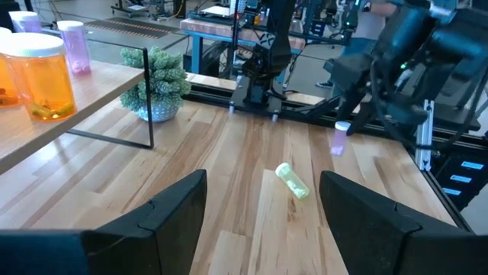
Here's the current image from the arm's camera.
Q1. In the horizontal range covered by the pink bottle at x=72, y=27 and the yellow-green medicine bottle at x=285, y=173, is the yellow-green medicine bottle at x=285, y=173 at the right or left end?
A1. right

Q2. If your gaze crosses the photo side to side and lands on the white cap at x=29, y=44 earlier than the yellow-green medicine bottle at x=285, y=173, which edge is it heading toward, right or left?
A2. right

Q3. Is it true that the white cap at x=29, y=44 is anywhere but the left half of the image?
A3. no

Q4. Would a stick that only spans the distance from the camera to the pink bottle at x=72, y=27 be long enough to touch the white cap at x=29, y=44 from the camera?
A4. yes

